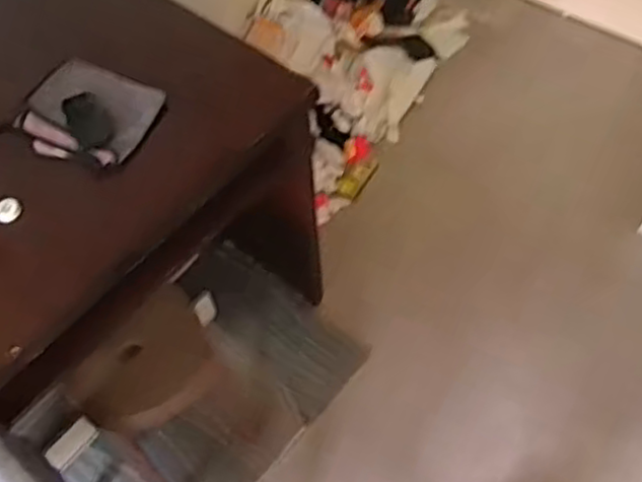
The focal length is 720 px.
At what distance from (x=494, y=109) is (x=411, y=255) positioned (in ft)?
1.69

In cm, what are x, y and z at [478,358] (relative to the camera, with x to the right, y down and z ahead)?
(40.0, 29.8, 179.9)

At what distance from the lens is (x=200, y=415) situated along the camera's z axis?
165.4 cm

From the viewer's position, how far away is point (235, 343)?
68.18 inches

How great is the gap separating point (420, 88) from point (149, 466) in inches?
51.44

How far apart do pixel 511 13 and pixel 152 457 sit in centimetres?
172.8

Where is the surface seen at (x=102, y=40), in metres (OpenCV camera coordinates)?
(-0.447, -0.414, 1.491)

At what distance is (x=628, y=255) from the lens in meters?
1.88

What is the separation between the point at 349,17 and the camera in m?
2.28

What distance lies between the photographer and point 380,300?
6.122ft

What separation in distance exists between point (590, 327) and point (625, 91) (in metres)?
0.74

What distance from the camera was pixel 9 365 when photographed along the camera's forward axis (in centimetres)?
93.5

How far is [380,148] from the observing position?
2.04 meters

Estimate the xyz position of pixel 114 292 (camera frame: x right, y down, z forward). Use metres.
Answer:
(-0.297, 0.075, 1.044)

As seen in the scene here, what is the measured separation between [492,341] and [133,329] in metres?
0.97

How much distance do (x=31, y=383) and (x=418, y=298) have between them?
3.614 ft

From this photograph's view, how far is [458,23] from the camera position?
2321 mm

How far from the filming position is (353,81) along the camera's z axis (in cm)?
217.2
